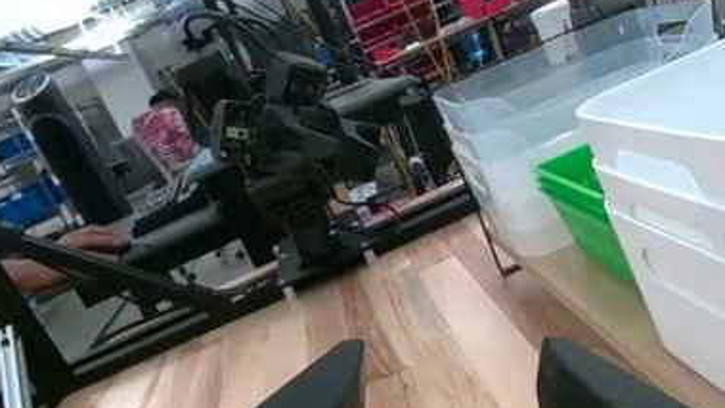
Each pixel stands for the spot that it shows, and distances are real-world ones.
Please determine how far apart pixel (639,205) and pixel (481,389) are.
187 millimetres
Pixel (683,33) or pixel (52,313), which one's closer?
pixel (683,33)
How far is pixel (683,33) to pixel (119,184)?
1654 millimetres
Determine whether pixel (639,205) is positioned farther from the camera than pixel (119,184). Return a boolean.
false
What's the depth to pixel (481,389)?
417 millimetres
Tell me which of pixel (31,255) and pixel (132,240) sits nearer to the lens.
pixel (31,255)
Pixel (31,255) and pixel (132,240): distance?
512 millimetres
